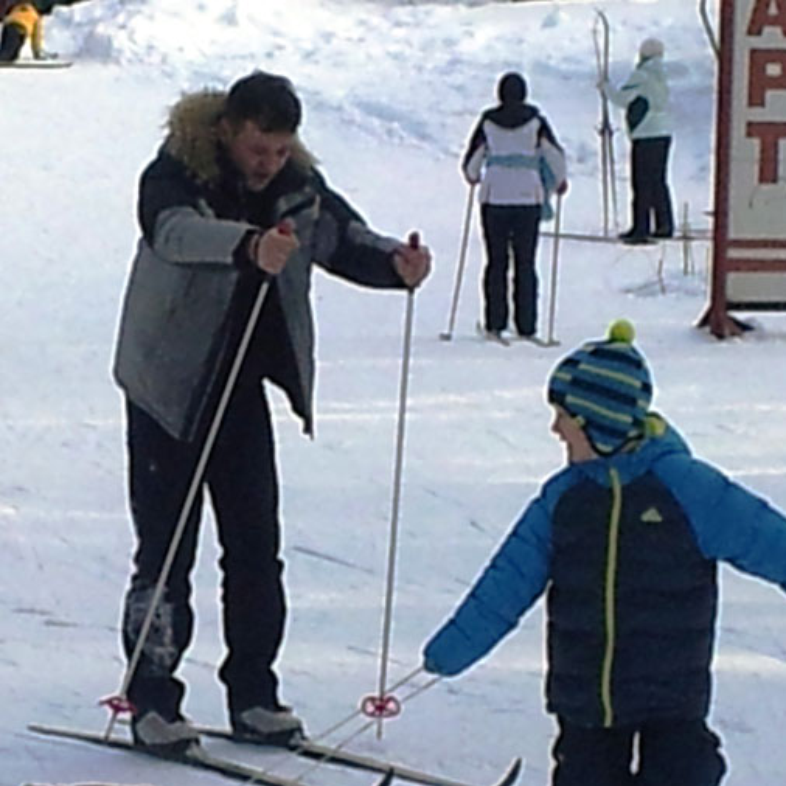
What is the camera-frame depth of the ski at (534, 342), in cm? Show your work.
Edge pixels: (515, 335), (559, 346)
Actual size across the view ≈ 25.8 cm
Size in the image = √((559 − 515)² + (346 − 335)²) = 45 px
Focal length ≈ 5060 px
Distance = focal length × actual size ÷ size in the image = 5060 × 25.8 ÷ 45 = 2901.1 cm
